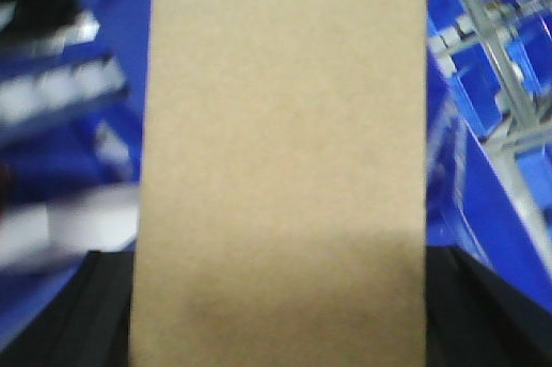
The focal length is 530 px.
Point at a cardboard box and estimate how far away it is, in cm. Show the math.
Location: (283, 159)
Edge pixels: (144, 157), (425, 157)
Size in pixels = 425 − 144 = 281 px
Actual size ≈ 5.0 cm
Depth = focal length × actual size ÷ size in pixels = 530 × 5.0 ÷ 281 = 9.4 cm
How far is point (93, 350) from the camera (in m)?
0.07
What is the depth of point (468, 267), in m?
0.10
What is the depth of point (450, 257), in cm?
10.0
